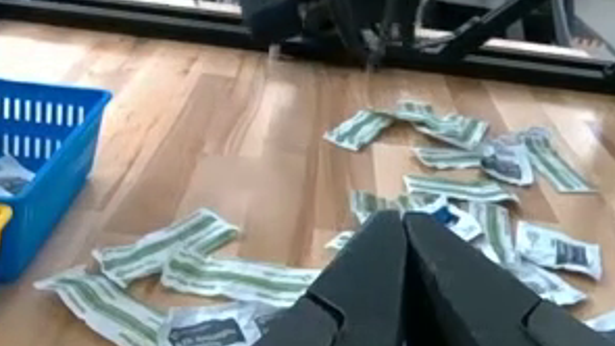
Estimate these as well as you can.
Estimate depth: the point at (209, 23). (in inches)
30.4
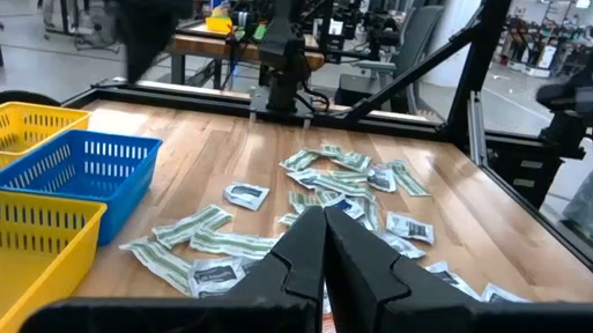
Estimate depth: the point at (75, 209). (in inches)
12.1
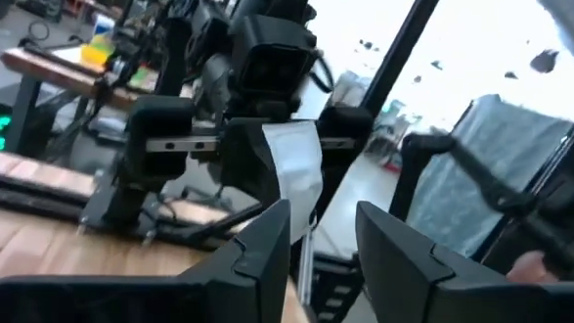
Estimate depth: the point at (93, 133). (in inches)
93.2
